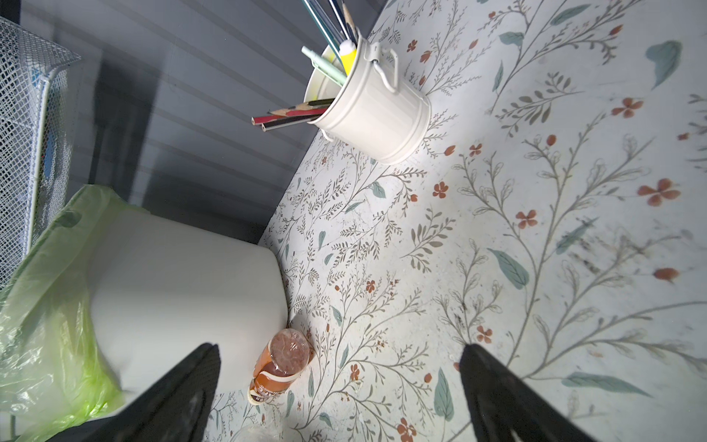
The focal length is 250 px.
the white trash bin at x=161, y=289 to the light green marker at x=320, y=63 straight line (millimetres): 318
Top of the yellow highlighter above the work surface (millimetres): 124
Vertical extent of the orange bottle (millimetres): 64
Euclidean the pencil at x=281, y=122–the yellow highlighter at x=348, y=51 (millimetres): 84
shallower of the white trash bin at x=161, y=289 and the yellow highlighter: yellow highlighter
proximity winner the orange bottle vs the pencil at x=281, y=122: pencil
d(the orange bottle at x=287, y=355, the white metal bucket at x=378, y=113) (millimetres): 292
